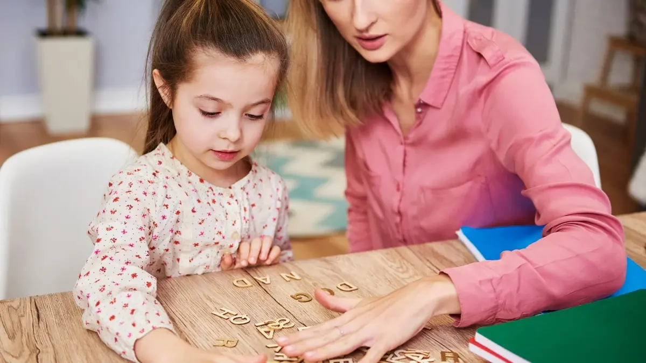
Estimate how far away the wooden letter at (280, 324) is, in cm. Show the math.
Opposite edges: (267, 325), (293, 322)
Physical size ~ 4.0 cm
Size in the image = sqrt((293 - 267)**2 + (325 - 322)**2) = 26 px
Focal length ~ 730 px
Depth = focal length * physical size / size in the image = 730 * 4.0 / 26 = 112.3 cm
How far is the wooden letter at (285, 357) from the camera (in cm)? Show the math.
Opposite edges: (274, 356), (301, 360)
Physical size ~ 3.7 cm
Size in the image = sqrt((301 - 274)**2 + (360 - 356)**2) = 27 px
Depth = focal length * physical size / size in the image = 730 * 3.7 / 27 = 100.0 cm
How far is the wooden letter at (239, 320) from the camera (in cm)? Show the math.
Opposite edges: (228, 319), (250, 319)
Physical size ~ 3.3 cm
Size in the image = 250 - 228 = 22 px
Depth = focal length * physical size / size in the image = 730 * 3.3 / 22 = 109.5 cm
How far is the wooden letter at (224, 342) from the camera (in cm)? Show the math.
Opposite edges: (215, 341), (237, 343)
Physical size ~ 3.1 cm
Size in the image = sqrt((237 - 215)**2 + (343 - 341)**2) = 22 px
Depth = focal length * physical size / size in the image = 730 * 3.1 / 22 = 102.9 cm
